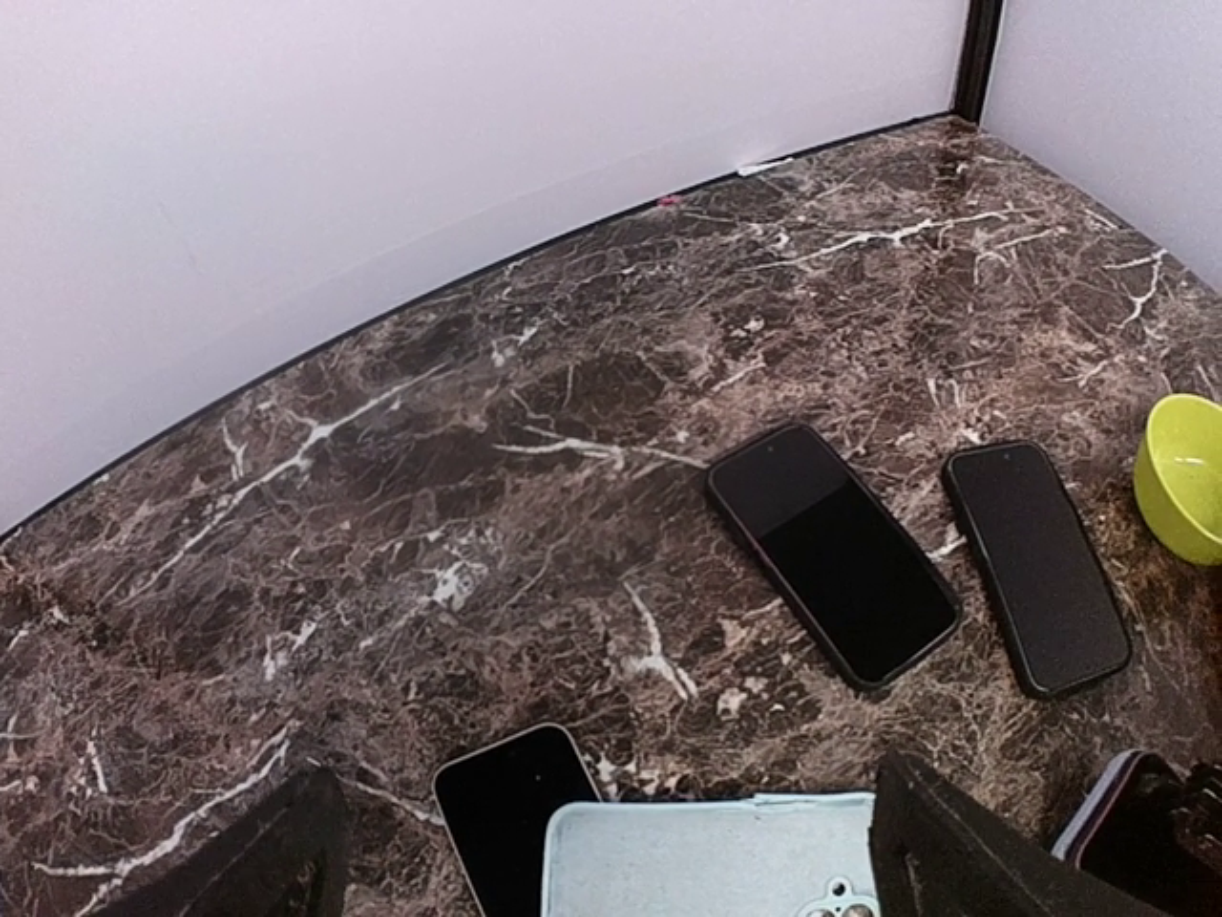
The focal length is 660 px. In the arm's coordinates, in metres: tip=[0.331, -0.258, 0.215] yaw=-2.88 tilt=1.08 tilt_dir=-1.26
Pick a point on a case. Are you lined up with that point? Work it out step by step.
Case: at (766, 854)
Where the gripper would land if lowered vertically: (650, 863)
Error right in the image ≈ 0.050 m
Error up in the image ≈ 0.000 m
Image right, in the arm's axes = (cos(yaw), sin(yaw)) = (cos(-2.88), sin(-2.88)) = (-0.966, -0.259)
Image up, in the arm's axes = (-sin(yaw), cos(yaw)) = (0.259, -0.966)
Move = error right × image right + error up × image up = 0.050 × (-0.966, -0.259) + 0.000 × (0.259, -0.966) = (-0.048, -0.013) m
New position = tip + move = (0.331, -0.258) + (-0.048, -0.013) = (0.283, -0.271) m
Length of the move = √((-0.048)² + (-0.013)²) = 0.050 m
Lined up (within 0.02 m)? 0.050 ≥ 0.02, so no
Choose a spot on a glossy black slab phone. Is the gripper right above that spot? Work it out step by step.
Glossy black slab phone: at (499, 793)
Where the gripper would land if lowered vertically: (650, 863)
Error right in the image ≈ -0.067 m
Error up in the image ≈ 0.032 m
Image right, in the arm's axes = (cos(yaw), sin(yaw)) = (cos(-2.88), sin(-2.88)) = (-0.966, -0.259)
Image up, in the arm's axes = (-sin(yaw), cos(yaw)) = (0.259, -0.966)
Move = error right × image right + error up × image up = -0.067 × (-0.966, -0.259) + 0.032 × (0.259, -0.966) = (0.073, -0.014) m
New position = tip + move = (0.331, -0.258) + (0.073, -0.014) = (0.404, -0.272) m
Length of the move = √(0.073² + (-0.014)²) = 0.074 m
Lined up (within 0.02 m)? 0.074 ≥ 0.02, so no
